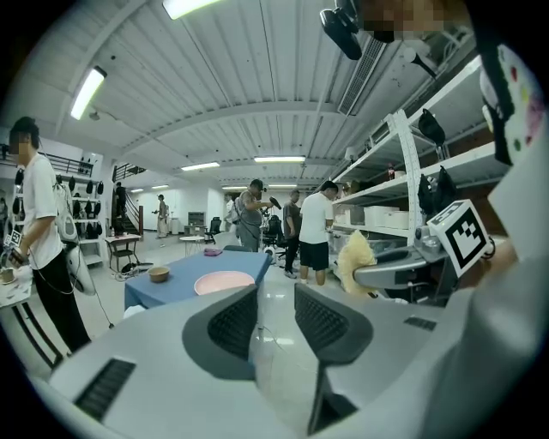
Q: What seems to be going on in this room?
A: People seem to be working with or testing robotic equipment in a workshop or lab.
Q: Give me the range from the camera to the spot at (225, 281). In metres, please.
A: 0.55
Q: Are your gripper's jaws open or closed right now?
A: My gripper's jaws are open, with a gap between them.
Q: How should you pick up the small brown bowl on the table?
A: Grip its rim gently, keeping it level.
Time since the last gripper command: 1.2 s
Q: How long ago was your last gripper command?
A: 1.2 seconds ago
